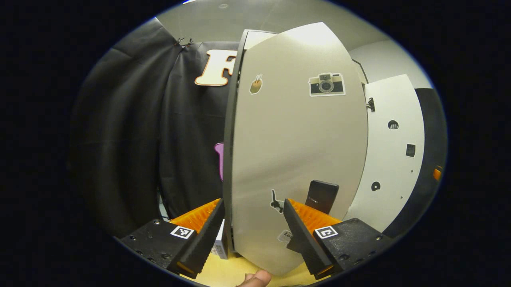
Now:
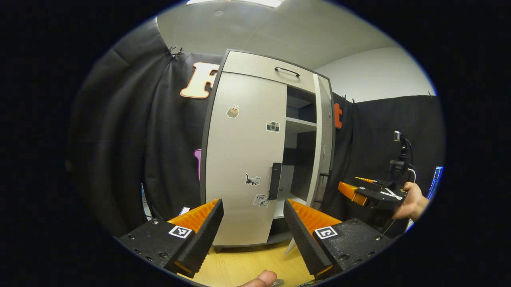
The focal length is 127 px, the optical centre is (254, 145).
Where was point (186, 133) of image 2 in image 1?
[205, 126]
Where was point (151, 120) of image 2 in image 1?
[163, 114]
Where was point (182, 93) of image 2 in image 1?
[197, 82]
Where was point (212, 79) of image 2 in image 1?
[230, 65]
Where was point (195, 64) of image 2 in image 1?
[209, 52]
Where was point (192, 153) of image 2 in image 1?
[212, 147]
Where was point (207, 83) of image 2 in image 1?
[225, 69]
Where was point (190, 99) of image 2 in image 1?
[207, 87]
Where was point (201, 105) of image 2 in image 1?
[221, 93]
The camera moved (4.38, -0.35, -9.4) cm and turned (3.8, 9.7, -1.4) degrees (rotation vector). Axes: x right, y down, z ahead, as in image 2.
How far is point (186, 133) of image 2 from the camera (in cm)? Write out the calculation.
In image 1: (205, 126)
Lens distortion: too large to triangulate
Depth ≈ 65.7 cm
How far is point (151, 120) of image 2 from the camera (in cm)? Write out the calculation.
In image 1: (163, 114)
Lens distortion: too large to triangulate
Depth ≈ 53.6 cm
